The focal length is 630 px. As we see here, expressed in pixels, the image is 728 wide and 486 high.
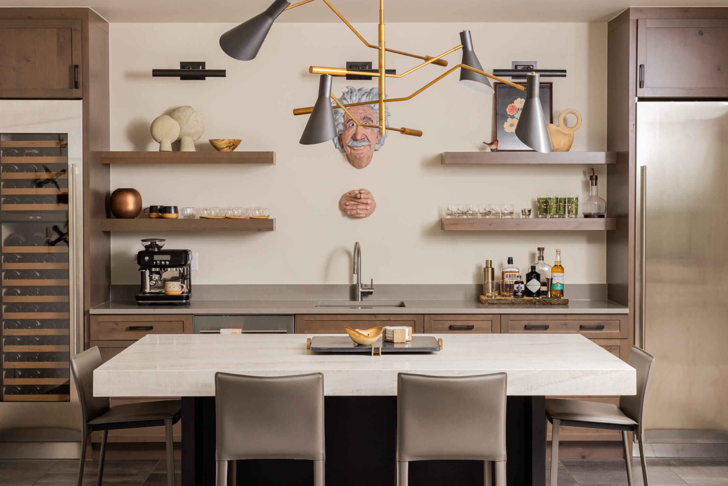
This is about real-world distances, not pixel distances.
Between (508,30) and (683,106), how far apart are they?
3.94 ft

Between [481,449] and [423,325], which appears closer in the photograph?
[481,449]

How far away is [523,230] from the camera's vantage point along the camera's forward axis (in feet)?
13.3

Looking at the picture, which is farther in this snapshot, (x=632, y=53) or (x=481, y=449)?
(x=632, y=53)

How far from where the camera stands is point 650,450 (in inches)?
152

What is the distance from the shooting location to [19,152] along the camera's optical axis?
3.76 m

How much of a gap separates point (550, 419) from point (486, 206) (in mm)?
1793

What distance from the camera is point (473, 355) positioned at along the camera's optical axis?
249cm

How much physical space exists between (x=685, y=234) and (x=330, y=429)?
8.40ft

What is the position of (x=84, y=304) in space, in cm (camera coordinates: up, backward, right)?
(-37, -377, -168)

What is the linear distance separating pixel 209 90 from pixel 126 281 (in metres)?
1.40

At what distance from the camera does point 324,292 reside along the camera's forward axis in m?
4.26

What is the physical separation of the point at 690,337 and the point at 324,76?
9.42 ft

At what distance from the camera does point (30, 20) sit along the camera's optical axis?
375 cm

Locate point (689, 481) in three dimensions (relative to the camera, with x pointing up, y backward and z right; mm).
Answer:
(-1324, -3505, 1805)

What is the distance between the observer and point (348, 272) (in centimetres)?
427

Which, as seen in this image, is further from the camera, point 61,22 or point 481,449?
point 61,22

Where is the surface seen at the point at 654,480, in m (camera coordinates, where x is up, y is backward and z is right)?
(-1.32, -3.52, 1.62)

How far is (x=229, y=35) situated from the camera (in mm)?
2062

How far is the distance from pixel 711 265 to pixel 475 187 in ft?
4.94

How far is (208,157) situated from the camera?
13.0 ft
